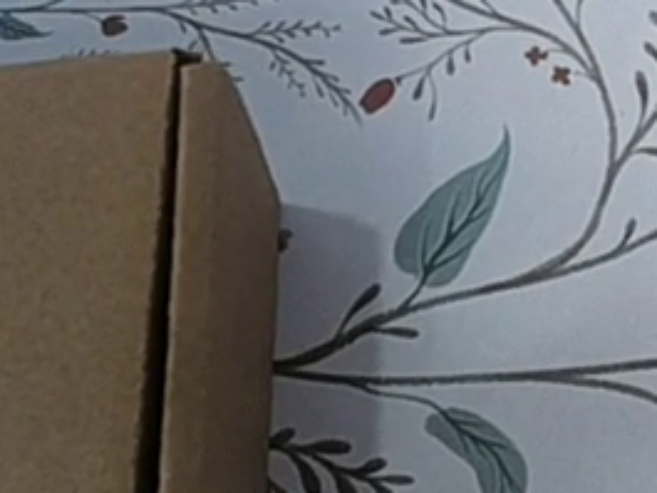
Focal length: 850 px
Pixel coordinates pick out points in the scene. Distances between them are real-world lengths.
* **point (405, 479) to point (586, 370) dist:** 3.7 centimeters
* **proximity winner point (586, 370) vs point (422, 154):** point (586, 370)
* **Euclidean point (549, 55)–point (561, 424):** 7.0 centimeters
